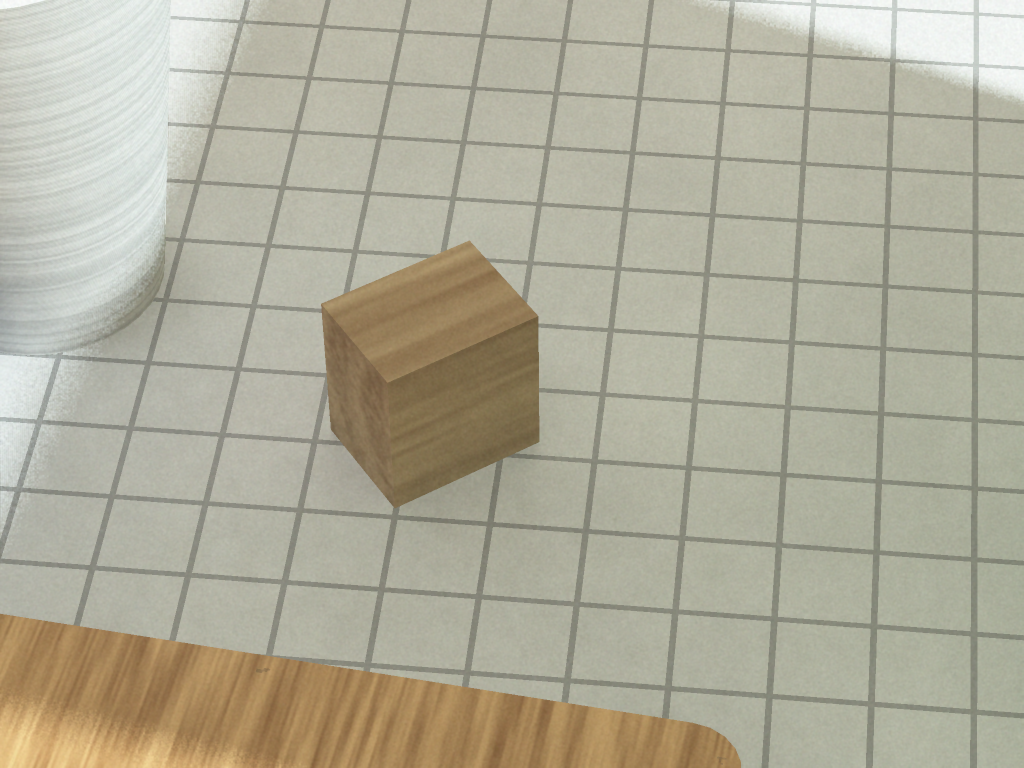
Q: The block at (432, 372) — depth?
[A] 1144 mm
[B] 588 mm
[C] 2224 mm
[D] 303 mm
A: [B]
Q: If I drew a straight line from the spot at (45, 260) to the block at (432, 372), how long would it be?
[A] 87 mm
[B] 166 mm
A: [A]
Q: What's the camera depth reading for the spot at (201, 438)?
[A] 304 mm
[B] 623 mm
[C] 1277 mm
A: [B]
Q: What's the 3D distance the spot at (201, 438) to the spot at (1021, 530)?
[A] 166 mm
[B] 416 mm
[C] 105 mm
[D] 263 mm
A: [A]
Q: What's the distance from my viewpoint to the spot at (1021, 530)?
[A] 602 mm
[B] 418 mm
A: [A]
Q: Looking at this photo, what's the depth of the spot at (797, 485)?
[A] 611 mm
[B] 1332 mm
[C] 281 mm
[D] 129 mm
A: [A]
